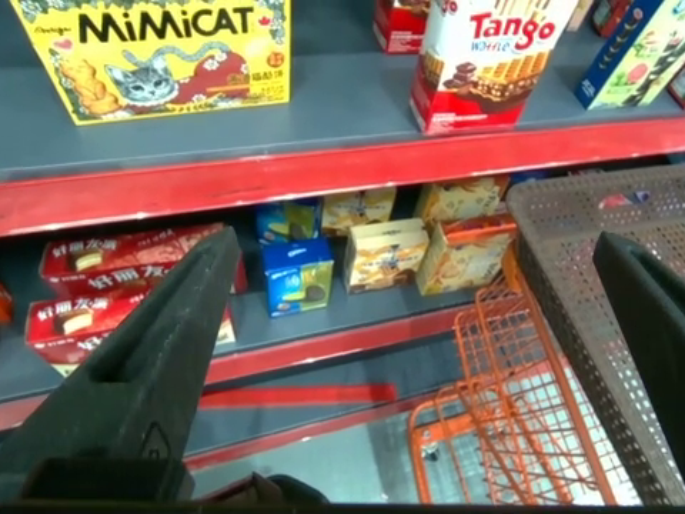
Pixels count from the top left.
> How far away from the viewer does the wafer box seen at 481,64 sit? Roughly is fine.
37 cm
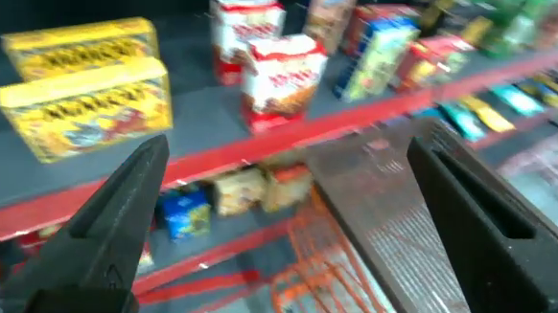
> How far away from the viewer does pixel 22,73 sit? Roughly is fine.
40 cm
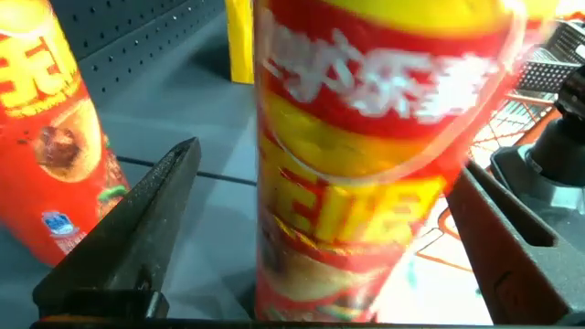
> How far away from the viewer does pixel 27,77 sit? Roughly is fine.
12 cm
